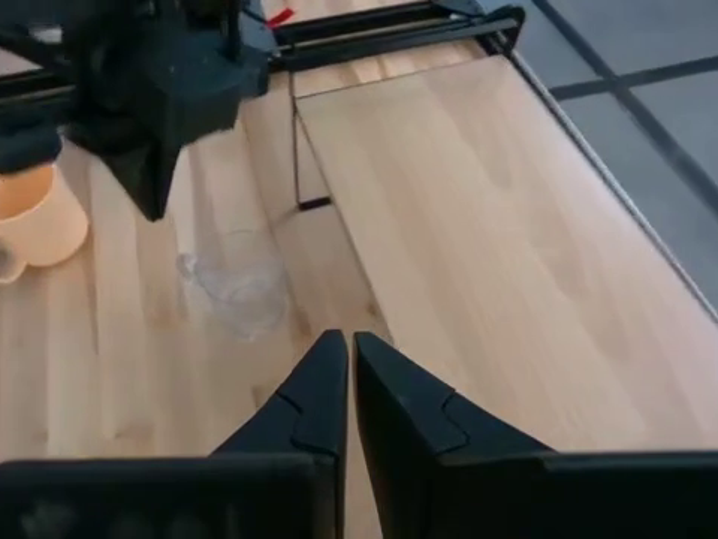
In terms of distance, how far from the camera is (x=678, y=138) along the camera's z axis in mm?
1864

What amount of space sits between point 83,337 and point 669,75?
7.711ft

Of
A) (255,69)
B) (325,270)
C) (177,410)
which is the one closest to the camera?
(255,69)

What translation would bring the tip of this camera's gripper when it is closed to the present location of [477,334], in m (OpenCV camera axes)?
(0.072, 0.021, 0.196)

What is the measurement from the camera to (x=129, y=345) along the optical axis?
43.6 centimetres

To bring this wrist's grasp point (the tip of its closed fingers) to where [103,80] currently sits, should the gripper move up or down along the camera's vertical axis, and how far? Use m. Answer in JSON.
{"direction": "up", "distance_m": 0.118}

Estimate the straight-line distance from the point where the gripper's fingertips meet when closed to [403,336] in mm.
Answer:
196

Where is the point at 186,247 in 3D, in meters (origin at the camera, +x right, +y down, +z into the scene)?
(-0.181, -0.023, 0.496)

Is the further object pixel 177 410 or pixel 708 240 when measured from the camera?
pixel 708 240

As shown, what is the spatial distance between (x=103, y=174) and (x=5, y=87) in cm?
19.8

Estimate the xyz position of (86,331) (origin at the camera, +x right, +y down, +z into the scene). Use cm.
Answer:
(-26.0, 5.9, 44.0)

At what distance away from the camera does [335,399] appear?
0.07 metres

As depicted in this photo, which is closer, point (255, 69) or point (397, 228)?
point (255, 69)

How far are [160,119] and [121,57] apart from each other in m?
0.04

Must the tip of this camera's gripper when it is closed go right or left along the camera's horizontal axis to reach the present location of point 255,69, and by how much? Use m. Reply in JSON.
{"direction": "left", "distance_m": 0.056}

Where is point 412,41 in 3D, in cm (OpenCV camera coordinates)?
(7.1, -31.1, 67.0)

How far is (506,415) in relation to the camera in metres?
0.28

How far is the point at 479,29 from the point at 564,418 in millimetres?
576

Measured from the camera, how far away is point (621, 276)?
1.098 ft

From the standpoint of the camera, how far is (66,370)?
0.42m

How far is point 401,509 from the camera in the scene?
7.5 centimetres

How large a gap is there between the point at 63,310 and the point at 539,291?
0.42 m

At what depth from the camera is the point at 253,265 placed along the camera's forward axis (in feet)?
1.61

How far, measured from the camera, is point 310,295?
47.7cm

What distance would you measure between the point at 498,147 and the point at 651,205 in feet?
5.11

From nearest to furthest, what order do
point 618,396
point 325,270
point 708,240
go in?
point 618,396 < point 325,270 < point 708,240

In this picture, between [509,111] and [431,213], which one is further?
[509,111]
